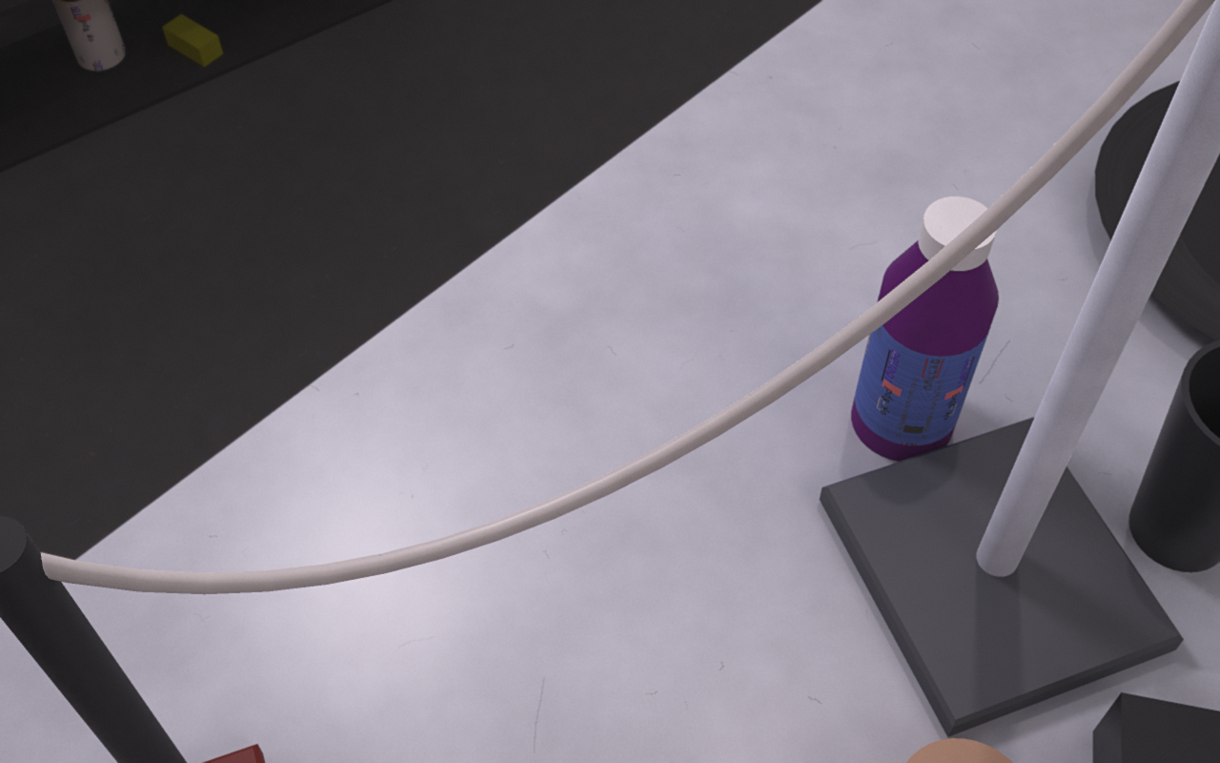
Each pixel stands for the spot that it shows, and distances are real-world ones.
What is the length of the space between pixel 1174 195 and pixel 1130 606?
25.1cm

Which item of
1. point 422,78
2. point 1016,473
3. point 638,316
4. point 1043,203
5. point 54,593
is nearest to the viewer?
point 54,593

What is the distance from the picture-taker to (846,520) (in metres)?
0.632

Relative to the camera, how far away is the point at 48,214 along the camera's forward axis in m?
1.904

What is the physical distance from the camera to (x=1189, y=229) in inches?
29.58

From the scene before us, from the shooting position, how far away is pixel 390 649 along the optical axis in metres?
0.611

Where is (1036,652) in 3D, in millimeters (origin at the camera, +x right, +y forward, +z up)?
(184, 592, -117)

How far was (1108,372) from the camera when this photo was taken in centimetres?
49.2

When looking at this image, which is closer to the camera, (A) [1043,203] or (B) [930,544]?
(B) [930,544]

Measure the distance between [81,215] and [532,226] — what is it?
1343mm

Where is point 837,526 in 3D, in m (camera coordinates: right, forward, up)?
(0.106, 0.640, -0.068)

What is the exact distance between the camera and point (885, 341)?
2.005ft

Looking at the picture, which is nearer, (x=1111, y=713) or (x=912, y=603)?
(x=1111, y=713)

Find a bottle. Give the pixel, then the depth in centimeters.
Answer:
[926, 342], 59.3 centimeters

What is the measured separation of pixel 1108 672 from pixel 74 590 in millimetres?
464

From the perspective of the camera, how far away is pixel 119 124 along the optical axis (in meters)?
2.009

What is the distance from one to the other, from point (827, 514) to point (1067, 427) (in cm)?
15.4

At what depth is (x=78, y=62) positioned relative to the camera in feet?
6.767
